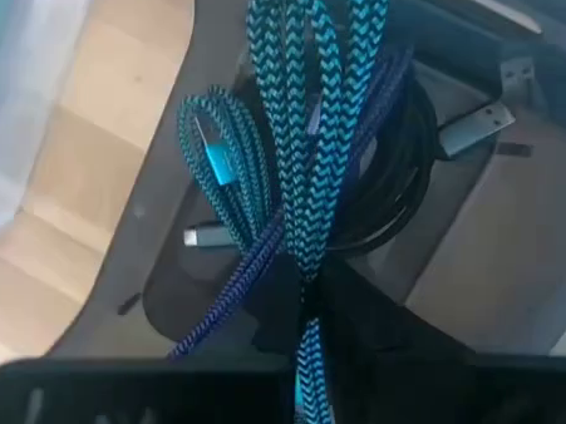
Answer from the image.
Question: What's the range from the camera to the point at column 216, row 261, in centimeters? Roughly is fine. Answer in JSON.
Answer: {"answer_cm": 20}

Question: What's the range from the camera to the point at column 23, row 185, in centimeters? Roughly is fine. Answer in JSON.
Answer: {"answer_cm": 20}

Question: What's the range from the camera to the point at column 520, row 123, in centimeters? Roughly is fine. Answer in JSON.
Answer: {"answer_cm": 18}

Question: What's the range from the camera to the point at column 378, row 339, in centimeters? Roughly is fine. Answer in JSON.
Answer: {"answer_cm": 6}

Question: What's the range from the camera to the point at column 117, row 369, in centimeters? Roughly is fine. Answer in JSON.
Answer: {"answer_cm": 3}

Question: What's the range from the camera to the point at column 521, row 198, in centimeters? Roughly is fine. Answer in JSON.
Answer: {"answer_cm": 19}

